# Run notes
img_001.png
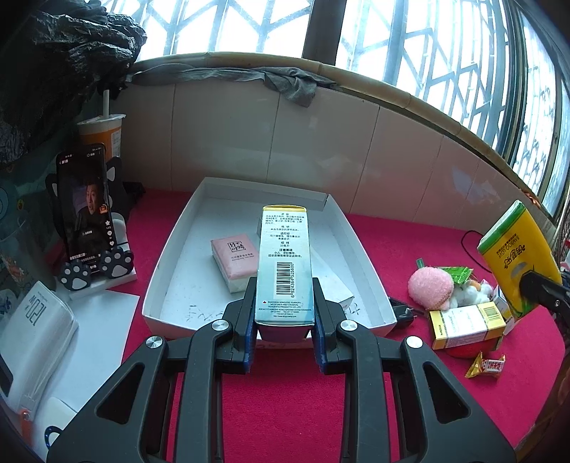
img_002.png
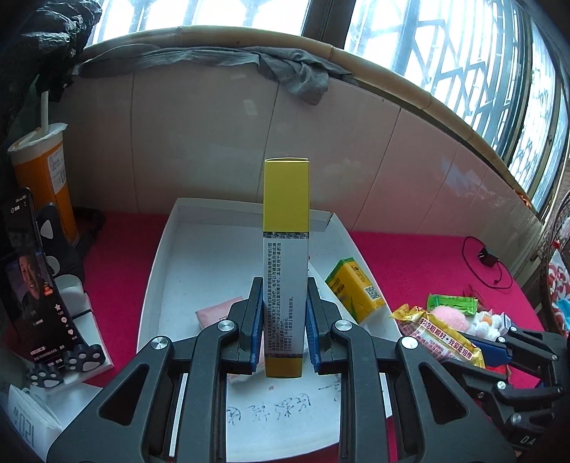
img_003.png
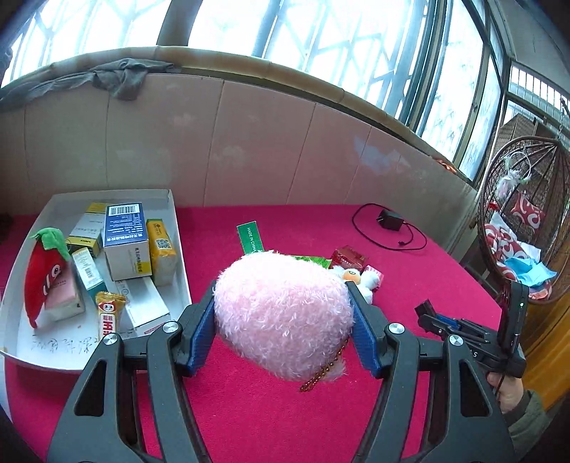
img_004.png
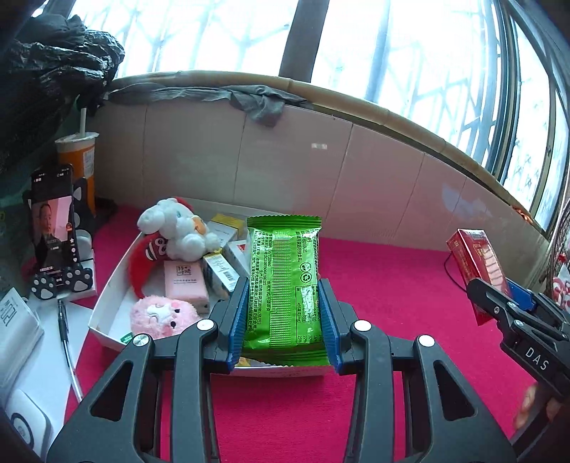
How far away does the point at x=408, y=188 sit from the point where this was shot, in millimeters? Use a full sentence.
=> The distance from the camera to the point at x=408, y=188 is 443 mm.
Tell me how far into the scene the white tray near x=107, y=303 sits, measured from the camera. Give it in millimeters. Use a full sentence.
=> The white tray near x=107, y=303 has a depth from the camera of 173 mm.
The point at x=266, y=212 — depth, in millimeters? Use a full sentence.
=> The distance from the camera to the point at x=266, y=212 is 425 mm.
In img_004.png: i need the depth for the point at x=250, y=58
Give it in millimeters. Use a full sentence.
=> The range from the camera to the point at x=250, y=58 is 451 mm.
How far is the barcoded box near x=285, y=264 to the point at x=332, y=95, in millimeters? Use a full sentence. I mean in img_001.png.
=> The actual distance between the barcoded box near x=285, y=264 and the point at x=332, y=95 is close to 371 mm.
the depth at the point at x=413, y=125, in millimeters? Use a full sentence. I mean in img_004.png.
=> The distance between the lens and the point at x=413, y=125 is 400 mm.
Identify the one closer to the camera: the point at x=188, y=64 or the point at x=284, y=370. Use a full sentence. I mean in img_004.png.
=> Measured from the camera, the closer of the point at x=188, y=64 and the point at x=284, y=370 is the point at x=284, y=370.
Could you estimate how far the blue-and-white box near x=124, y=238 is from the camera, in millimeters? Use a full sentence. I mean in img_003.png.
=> The estimated depth of the blue-and-white box near x=124, y=238 from the camera is 176 mm.
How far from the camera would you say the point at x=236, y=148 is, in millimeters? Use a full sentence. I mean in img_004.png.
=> The camera sees the point at x=236, y=148 at a depth of 371 mm.
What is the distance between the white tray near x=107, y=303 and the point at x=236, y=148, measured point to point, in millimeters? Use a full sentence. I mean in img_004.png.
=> The 3D distance between the white tray near x=107, y=303 and the point at x=236, y=148 comes to 321 mm.
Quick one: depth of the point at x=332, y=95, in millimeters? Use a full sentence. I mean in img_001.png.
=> The camera sees the point at x=332, y=95 at a depth of 341 mm.
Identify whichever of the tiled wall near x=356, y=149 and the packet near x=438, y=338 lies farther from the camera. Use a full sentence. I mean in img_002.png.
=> Comparing how far the tiled wall near x=356, y=149 and the packet near x=438, y=338 are from the camera, the farther is the tiled wall.
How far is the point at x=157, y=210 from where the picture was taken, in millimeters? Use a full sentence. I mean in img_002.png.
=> The distance from the camera to the point at x=157, y=210 is 310 mm.
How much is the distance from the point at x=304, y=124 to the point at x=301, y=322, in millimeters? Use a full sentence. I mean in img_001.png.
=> A straight line from the point at x=304, y=124 to the point at x=301, y=322 would be 374 mm long.
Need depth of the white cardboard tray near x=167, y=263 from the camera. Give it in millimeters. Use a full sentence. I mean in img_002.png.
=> The scene depth at the white cardboard tray near x=167, y=263 is 239 mm.
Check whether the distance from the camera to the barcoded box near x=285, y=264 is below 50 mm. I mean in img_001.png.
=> No
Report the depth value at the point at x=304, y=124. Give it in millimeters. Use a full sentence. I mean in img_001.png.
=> The distance from the camera to the point at x=304, y=124 is 370 mm.
